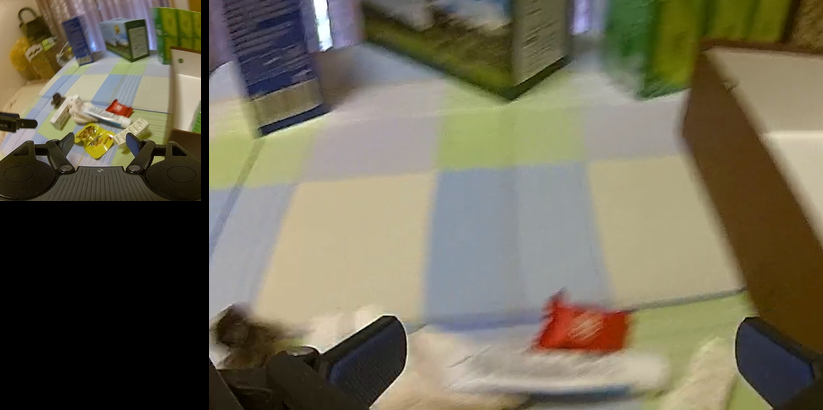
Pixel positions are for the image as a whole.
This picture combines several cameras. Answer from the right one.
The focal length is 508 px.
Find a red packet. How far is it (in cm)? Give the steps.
Location: (582, 329)
Opposite edges: (542, 319), (626, 342)
Apparent size = √((626 - 542)² + (342 - 319)²) = 87 px
Real size ≈ 6.4 cm
Depth = focal length × real size / apparent size = 508 × 6.4 / 87 = 37.4 cm
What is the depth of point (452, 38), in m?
0.557
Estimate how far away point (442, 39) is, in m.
0.567
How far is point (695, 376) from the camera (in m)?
0.300
